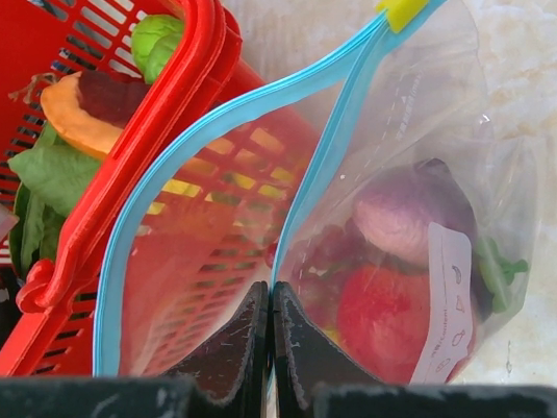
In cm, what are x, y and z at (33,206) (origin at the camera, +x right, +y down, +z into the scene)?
(-22.4, -0.2, 41.4)

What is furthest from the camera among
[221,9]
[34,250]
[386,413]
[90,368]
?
[34,250]

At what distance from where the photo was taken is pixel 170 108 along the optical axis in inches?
7.17

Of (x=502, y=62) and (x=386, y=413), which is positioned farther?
(x=502, y=62)

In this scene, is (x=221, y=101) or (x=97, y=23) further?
(x=97, y=23)

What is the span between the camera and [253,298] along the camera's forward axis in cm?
12.2

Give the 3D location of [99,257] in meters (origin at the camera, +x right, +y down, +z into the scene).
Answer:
(-0.082, 0.023, 0.207)

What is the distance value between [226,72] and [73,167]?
24.5 centimetres

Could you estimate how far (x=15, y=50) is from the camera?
41.1 cm

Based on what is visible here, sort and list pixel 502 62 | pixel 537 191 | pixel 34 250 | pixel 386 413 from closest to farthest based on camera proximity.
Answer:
pixel 386 413 → pixel 537 191 → pixel 502 62 → pixel 34 250

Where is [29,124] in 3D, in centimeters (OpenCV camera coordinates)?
(-25.3, -8.6, 46.2)

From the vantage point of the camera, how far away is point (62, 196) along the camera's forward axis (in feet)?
1.252

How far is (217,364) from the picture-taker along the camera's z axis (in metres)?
0.080

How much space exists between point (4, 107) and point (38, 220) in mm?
120

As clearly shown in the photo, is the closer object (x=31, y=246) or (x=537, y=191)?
(x=537, y=191)

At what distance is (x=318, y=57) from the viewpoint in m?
0.422

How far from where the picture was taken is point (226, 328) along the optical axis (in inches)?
3.91

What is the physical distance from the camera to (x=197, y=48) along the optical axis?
0.564 ft

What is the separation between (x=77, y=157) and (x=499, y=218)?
0.337 meters

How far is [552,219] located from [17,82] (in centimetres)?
47.2

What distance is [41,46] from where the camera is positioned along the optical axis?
0.422 metres

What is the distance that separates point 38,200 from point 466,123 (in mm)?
370

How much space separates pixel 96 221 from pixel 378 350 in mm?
141
